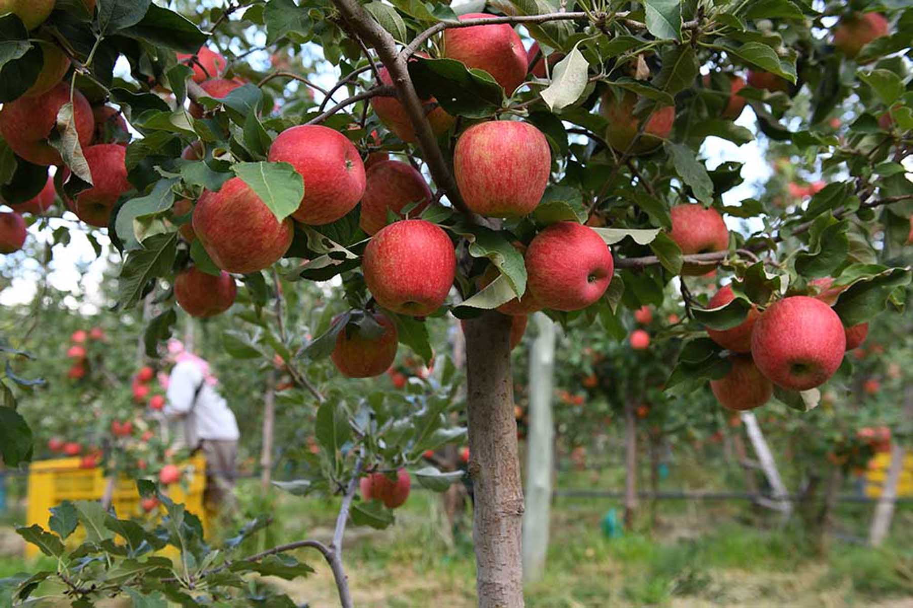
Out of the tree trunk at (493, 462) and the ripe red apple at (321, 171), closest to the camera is the ripe red apple.
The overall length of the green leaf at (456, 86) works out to three inches.
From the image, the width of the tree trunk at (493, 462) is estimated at two inches.
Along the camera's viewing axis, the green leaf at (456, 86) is thirty-four inches out.
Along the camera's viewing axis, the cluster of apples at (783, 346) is thirty-eight inches out.
